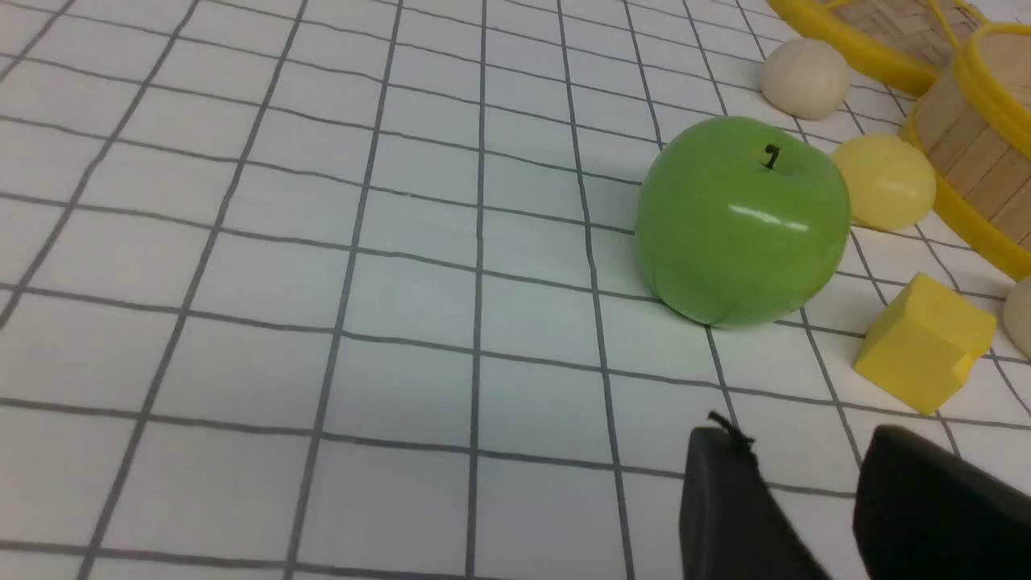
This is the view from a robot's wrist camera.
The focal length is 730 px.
**Question:** narrower than 5cm, the green apple? (Y/N)
**Answer:** N.

**Question:** distance camera the basket seen at (968, 123)
**Answer:** 38.3cm.

**Question:** What's the camera depth reading for the green apple?
**Answer:** 24.3cm.

**Question:** how far is it the green apple seen at (743, 206) to the basket seen at (968, 123)
**Answer:** 22.2cm.

